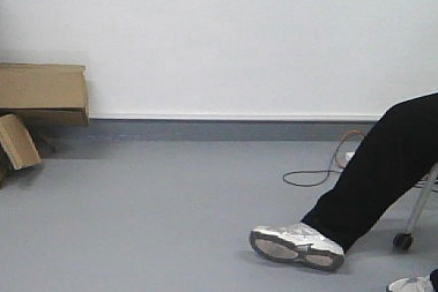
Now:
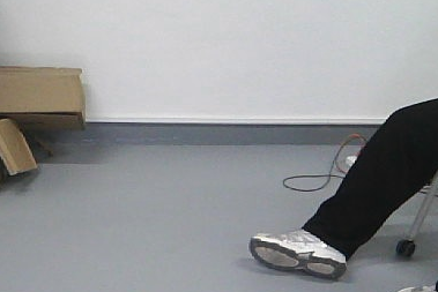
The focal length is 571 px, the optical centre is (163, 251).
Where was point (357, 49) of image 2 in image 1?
[357, 46]
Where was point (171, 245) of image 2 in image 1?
[173, 238]
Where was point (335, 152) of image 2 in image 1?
[335, 148]
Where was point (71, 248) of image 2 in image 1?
[74, 241]
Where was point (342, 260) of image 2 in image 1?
[340, 252]
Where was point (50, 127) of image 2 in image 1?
[53, 123]
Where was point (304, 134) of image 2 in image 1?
[304, 130]
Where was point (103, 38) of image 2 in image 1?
[106, 35]
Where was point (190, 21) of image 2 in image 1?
[191, 18]
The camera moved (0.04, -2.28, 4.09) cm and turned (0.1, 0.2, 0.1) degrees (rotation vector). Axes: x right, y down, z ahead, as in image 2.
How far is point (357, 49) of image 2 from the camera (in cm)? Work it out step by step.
Same point in image 1: (357, 46)
Lens distortion: small
Corrected for the turn = (357, 46) rotated by (-0.1, -0.2, -0.1) degrees = (354, 47)
Shift in x = 354 − 357 = -3 px, too small to triangulate
Depth ≈ 250.4 cm
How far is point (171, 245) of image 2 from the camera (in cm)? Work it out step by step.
Same point in image 1: (173, 238)
Lens distortion: small
Corrected for the turn = (173, 238) rotated by (-0.1, -0.2, -0.1) degrees = (171, 239)
Shift in y = 239 − 245 = -6 px, too small to triangulate
Depth ≈ 195.1 cm
